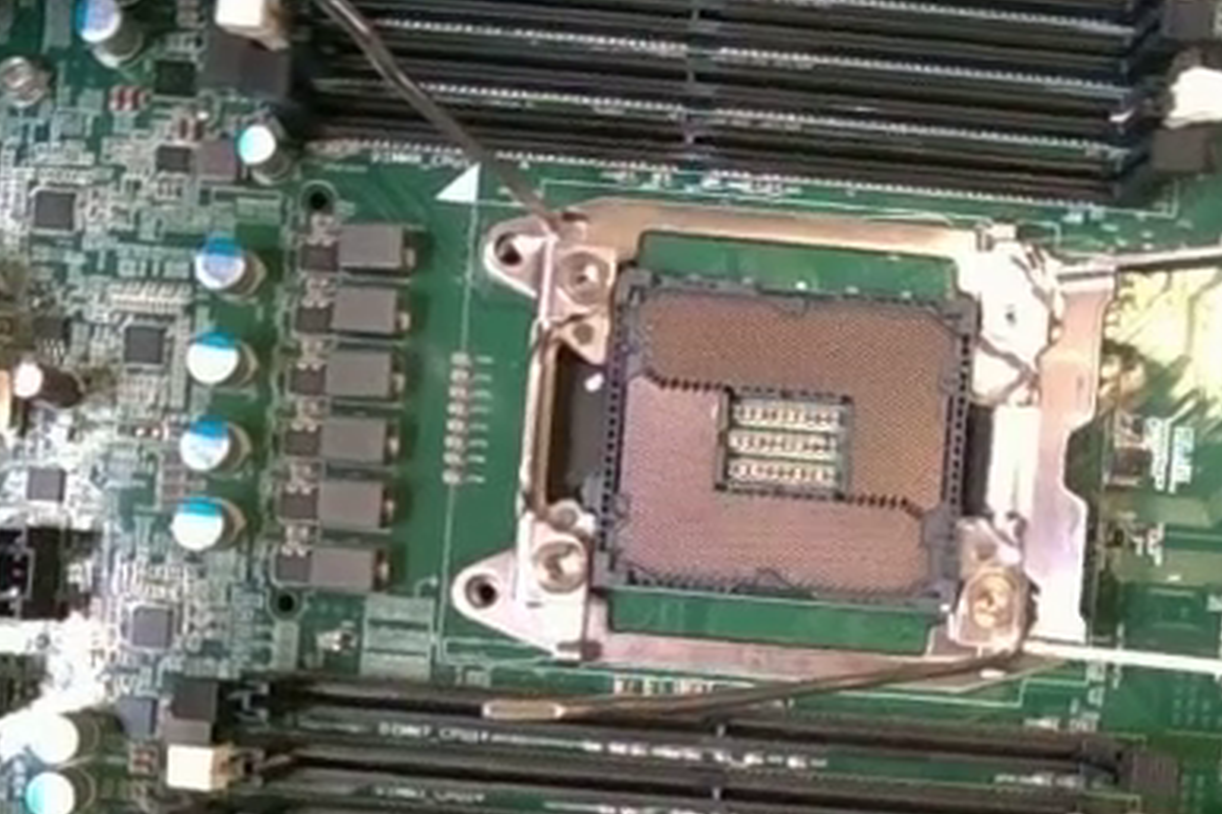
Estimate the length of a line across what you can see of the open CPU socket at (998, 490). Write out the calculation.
Actual size ≈ 7.0 cm
Endpoints: (993, 658), (1006, 227)
Size in the image = √((1006 - 993)² + (658 - 227)²) = 431 px
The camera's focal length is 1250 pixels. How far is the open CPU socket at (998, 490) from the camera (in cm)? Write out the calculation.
Distance = focal length · actual size / size in the image = 1250 · 7.0 / 431 = 20.3 cm
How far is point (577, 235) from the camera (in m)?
0.204
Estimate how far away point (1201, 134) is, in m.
0.189
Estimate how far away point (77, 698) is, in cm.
20.5
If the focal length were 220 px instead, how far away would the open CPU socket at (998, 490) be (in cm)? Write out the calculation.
Distance = focal length · actual size / size in the image = 220 · 7.0 / 431 = 3.6 cm
